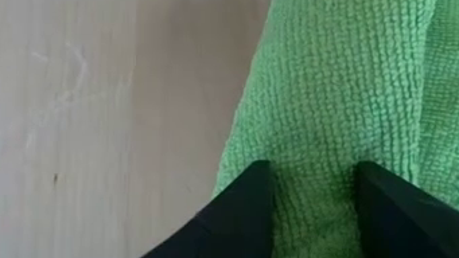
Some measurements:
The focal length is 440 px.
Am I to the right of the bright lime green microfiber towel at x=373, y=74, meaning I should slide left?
no
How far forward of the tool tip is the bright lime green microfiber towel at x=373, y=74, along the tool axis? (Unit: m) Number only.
0.007
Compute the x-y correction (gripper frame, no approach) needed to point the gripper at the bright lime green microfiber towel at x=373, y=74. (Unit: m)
right: 0.016 and up: 0.027
